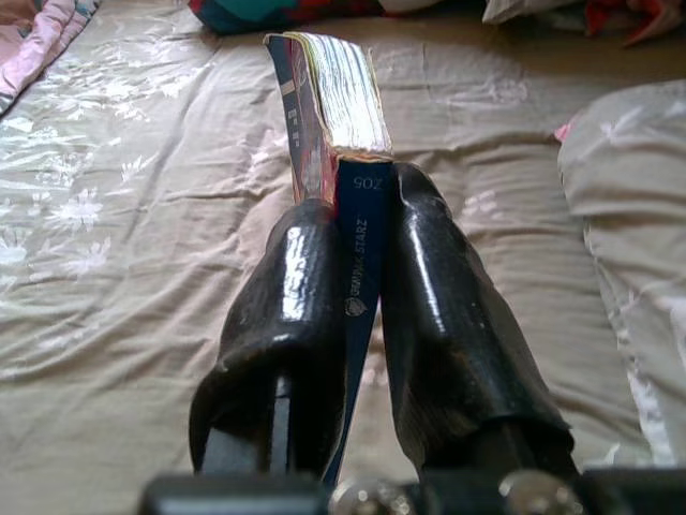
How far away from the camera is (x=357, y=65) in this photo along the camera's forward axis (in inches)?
4.05

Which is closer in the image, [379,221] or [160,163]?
[379,221]

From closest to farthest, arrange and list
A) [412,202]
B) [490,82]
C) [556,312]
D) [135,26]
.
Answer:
[412,202]
[556,312]
[490,82]
[135,26]

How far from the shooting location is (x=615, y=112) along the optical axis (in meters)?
0.480

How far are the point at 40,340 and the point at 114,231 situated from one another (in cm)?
16.5

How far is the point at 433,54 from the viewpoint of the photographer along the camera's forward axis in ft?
2.582

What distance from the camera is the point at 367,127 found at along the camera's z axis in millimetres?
85

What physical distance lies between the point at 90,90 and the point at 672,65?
3.408ft

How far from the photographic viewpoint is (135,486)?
35.4cm

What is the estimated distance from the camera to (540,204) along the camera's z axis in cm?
52.8

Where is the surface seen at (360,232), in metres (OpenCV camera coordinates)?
(0.004, -0.004, 0.081)

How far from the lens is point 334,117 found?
8.6 cm

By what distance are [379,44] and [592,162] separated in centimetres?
51.4

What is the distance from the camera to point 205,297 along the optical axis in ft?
1.568

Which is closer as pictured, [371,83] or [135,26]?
[371,83]

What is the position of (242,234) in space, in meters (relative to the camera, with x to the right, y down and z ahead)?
(-0.122, -0.024, 0.540)

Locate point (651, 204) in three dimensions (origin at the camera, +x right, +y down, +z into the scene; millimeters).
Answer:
(291, -45, 392)

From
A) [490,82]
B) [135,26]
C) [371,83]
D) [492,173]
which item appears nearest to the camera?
[371,83]

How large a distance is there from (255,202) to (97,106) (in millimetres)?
434

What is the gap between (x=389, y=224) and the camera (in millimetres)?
79

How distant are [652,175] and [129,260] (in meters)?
0.581

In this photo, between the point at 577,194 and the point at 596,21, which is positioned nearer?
the point at 577,194

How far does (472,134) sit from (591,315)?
0.322 meters
